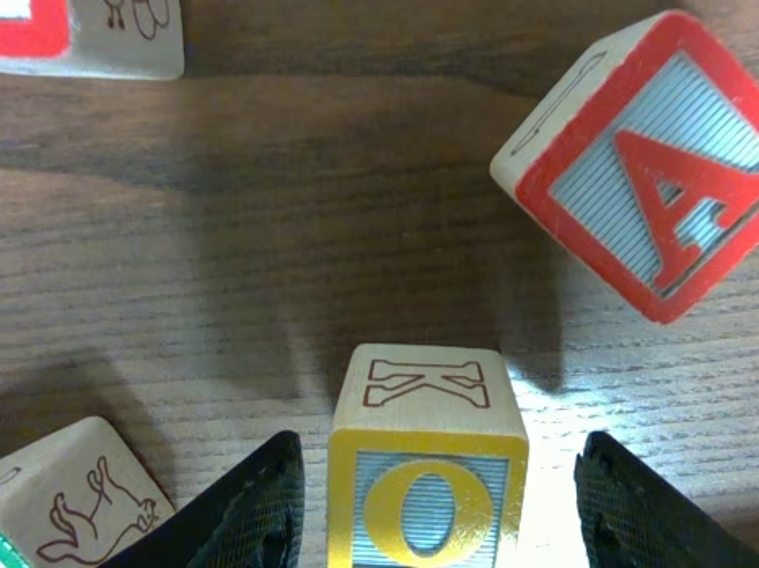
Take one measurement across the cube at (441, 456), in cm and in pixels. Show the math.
Physical span ≈ 2.9 cm
Edge pixels: (329, 456), (526, 456)
Apparent span = 526 - 329 = 197 px
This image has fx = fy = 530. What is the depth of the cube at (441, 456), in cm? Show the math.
Depth = focal length * physical span / apparent span = 530 * 2.9 / 197 = 7.8 cm
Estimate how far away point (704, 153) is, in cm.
6.5
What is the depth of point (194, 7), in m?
0.09
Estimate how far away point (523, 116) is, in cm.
9.3
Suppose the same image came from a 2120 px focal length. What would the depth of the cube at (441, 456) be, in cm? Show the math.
Depth = focal length * physical span / apparent span = 2120 * 2.9 / 197 = 31.2 cm
